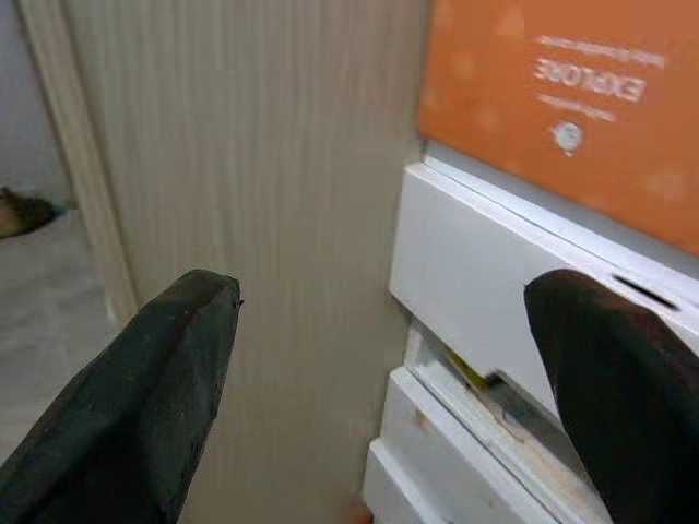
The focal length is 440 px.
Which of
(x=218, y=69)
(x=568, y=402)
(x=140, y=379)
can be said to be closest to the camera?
(x=140, y=379)

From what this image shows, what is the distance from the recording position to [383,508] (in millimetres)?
636

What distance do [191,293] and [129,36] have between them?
22.0 cm

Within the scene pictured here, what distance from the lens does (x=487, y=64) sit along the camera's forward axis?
0.300m

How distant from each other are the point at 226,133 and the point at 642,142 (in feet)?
0.807

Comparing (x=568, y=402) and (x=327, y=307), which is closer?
(x=568, y=402)

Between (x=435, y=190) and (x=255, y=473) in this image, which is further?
(x=255, y=473)

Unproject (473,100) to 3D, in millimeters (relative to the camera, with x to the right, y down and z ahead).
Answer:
(89, -113, 319)

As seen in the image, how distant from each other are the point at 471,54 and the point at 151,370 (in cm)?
31.4

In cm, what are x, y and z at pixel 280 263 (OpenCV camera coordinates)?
(-5.9, 0.6, 37.1)

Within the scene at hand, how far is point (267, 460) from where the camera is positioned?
49.6 centimetres

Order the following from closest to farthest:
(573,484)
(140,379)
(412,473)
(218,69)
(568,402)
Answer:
(140,379), (568,402), (218,69), (573,484), (412,473)

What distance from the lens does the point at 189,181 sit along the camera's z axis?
29.3 centimetres

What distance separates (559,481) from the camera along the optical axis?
412 millimetres

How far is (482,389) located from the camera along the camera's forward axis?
0.491 metres

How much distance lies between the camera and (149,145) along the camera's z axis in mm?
268

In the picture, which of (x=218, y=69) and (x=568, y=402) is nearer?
(x=568, y=402)

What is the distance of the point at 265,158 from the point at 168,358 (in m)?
0.268

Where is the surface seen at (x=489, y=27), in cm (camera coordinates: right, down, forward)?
(9.2, -15.1, 29.1)

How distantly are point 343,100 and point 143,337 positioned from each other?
29.2 cm

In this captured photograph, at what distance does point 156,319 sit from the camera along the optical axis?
70mm

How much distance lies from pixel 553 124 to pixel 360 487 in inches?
23.67

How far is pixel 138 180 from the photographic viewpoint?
0.900 feet
